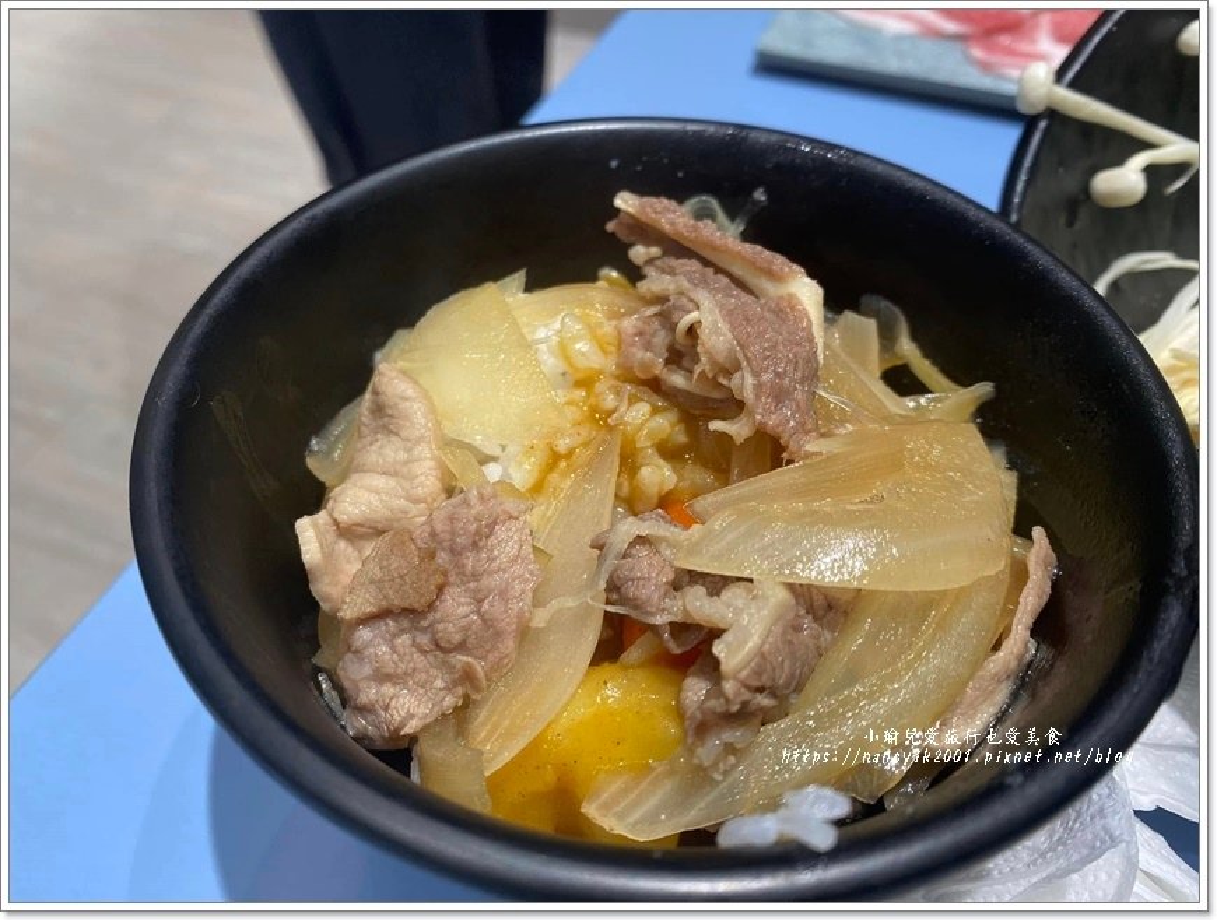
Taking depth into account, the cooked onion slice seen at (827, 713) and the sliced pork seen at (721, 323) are 53 mm apart.
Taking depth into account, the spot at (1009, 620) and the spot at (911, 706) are 20 mm apart.
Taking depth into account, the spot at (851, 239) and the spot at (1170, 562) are 72 mm apart.
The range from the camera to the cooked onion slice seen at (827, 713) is 169 mm.
